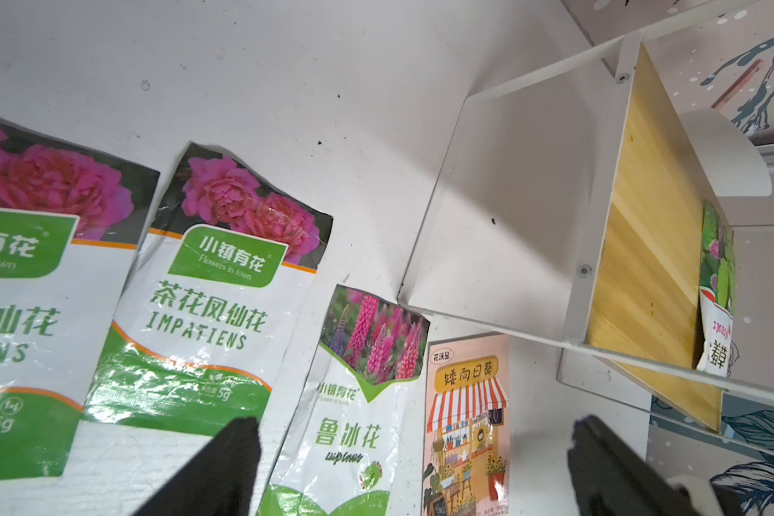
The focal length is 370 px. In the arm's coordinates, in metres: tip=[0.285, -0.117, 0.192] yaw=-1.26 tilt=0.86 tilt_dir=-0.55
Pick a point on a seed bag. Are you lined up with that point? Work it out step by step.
Seed bag: pixel (22, 212)
Going straight down, the gripper lands at: (229, 322)
Offset right in the picture ≈ -0.090 m
Offset up in the picture ≈ 0.060 m
Picture right, in the arm's axes = (cos(yaw), sin(yaw)) = (cos(-1.26), sin(-1.26)) = (0.306, -0.952)
Picture up, in the arm's axes = (-sin(yaw), cos(yaw)) = (0.952, 0.306)
Move = offset right × picture right + offset up × picture up = -0.090 × (0.306, -0.952) + 0.060 × (0.952, 0.306) = (0.030, 0.104) m
Target = tip + move = (0.285, -0.117) + (0.030, 0.104) = (0.315, -0.013) m
Distance to move = √(0.030² + 0.104²) = 0.108 m
Lined up (within 0.02 m)? 0.108 ≥ 0.02, so no
